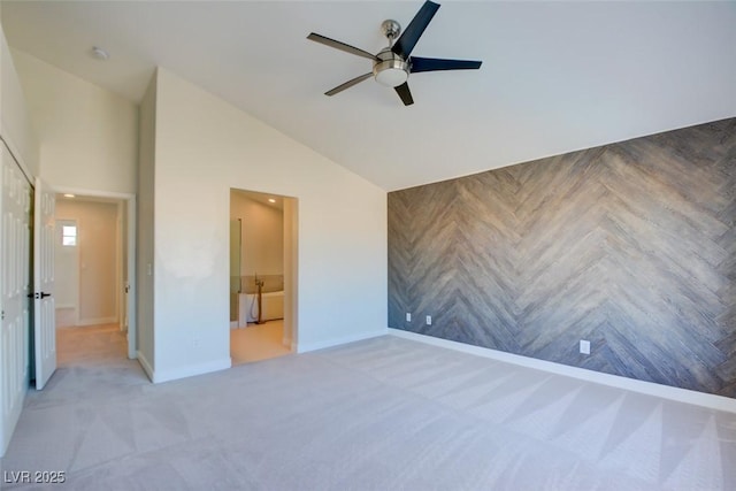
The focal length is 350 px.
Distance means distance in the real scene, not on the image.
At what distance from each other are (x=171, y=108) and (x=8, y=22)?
1.44 metres

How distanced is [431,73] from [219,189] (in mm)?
2678

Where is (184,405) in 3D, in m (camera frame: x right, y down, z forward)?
(-1.61, 1.40, 3.03)

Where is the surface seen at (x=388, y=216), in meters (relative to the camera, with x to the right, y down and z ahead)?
(0.34, -0.49, 5.93)

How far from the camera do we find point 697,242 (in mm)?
3074

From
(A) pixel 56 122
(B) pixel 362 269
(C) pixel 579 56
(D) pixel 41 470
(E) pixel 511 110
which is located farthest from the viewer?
(B) pixel 362 269

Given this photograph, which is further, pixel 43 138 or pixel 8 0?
pixel 43 138

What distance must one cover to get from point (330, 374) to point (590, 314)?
2.86m

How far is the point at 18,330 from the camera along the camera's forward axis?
2918 millimetres

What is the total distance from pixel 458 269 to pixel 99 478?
13.6 ft

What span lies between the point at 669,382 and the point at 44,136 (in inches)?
271

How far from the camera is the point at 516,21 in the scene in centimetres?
241

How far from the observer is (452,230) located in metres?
4.94

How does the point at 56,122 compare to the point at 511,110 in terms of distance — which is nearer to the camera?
the point at 511,110

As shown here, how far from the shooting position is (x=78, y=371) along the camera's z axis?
154 inches

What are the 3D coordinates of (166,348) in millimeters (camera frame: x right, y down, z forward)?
(-2129, 1092, 3656)

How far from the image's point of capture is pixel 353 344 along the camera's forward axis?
5.14 metres

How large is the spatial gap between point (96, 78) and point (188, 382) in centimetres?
364

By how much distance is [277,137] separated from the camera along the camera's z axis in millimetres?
4625

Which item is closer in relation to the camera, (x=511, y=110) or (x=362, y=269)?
(x=511, y=110)

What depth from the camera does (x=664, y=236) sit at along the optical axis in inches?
127

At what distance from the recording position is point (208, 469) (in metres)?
2.12

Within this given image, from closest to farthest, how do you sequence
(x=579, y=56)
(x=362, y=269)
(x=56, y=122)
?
(x=579, y=56)
(x=56, y=122)
(x=362, y=269)
